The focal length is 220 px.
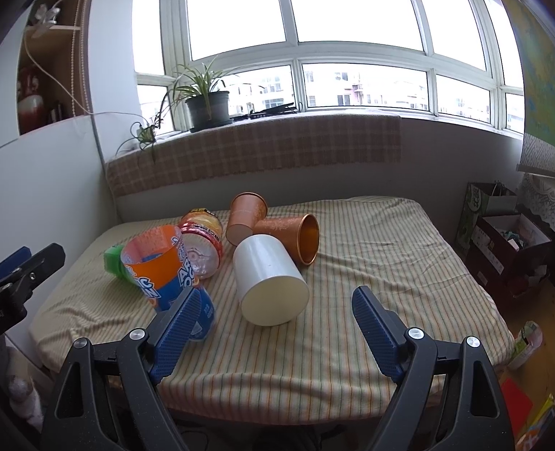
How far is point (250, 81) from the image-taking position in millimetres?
1112

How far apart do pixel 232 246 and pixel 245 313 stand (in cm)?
18.8

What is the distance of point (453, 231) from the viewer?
24.52 inches

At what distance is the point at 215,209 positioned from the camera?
2.078 feet

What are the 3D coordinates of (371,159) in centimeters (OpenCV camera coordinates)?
(24.7, -17.4, 53.4)

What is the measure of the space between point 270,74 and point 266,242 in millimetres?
1223

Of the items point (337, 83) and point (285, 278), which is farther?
point (337, 83)

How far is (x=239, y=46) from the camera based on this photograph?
38.68 inches

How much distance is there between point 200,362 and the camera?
0.20 meters

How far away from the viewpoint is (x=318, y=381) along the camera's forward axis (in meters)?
0.17

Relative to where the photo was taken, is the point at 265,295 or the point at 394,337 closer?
the point at 394,337

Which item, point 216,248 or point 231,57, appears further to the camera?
point 231,57

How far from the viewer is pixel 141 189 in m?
0.62

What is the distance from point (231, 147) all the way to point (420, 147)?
0.53 metres

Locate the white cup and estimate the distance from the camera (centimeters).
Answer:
(268,281), 20.3 centimeters

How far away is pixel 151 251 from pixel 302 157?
17.48 inches

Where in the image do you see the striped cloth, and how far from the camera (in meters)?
(371, 255), 0.309 meters

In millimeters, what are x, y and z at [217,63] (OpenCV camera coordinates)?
(-353, -955, 1022)

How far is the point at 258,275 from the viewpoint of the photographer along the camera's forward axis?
20.9 centimetres
